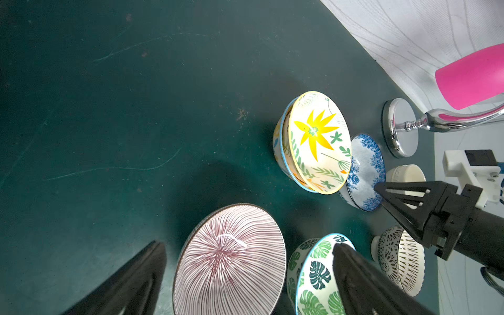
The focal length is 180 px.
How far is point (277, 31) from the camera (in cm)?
29.4
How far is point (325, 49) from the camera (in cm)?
35.2
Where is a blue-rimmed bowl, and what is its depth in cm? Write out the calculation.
Pixel: (366, 174)
Opposite edges: (357, 207), (374, 140)
Size in the image = sqrt((374 - 357)^2 + (207 - 140)^2) = 69 px
Physical size: about 11.2 cm
Distance = focal length * physical size / size in the image = 180 * 11.2 / 69 = 29.2 cm
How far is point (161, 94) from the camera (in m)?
0.197
